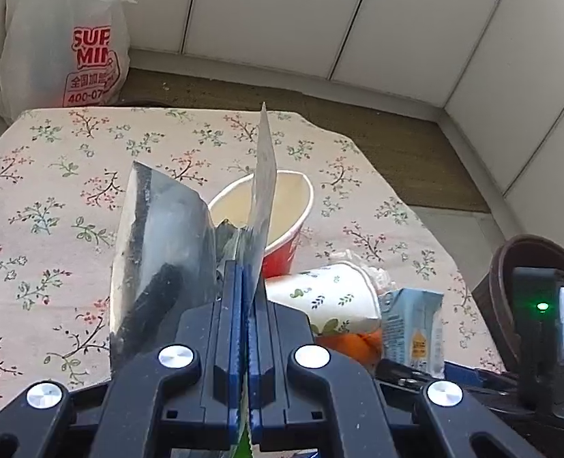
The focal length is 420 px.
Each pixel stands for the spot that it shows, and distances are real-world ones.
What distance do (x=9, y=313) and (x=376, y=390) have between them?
32.6 cm

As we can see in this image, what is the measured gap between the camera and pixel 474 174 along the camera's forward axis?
1152 millimetres

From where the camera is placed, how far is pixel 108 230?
38.0cm

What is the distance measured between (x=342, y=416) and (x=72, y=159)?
440 mm

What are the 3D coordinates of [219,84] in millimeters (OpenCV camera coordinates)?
(-165, -386, 1075)

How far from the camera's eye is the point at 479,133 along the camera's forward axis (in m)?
1.085

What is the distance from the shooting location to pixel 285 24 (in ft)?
3.147

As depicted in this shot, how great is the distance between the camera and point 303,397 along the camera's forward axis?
3.11 inches

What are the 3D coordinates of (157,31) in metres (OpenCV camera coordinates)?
(-0.300, -0.478, 0.913)

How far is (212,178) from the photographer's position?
46.8 cm

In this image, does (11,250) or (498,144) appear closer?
(11,250)

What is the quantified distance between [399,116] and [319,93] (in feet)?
0.949

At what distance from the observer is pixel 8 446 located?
0.053 meters

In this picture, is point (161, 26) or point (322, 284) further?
point (161, 26)

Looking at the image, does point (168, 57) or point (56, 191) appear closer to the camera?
point (56, 191)

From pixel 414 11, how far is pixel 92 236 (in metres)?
0.987

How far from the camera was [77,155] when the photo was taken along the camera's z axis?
42.8 cm

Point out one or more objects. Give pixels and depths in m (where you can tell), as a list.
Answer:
- snack wrapper [163,253]
- white plastic bag [61,14]: 0.634 m
